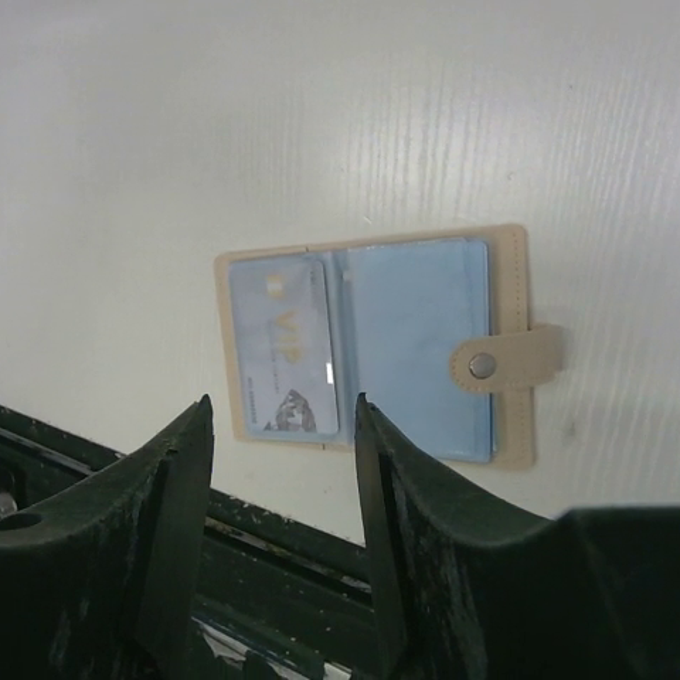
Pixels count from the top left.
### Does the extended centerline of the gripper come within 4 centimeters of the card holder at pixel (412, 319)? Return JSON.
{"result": false}

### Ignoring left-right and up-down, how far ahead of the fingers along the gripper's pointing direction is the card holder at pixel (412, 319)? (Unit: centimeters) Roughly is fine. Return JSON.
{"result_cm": 9}

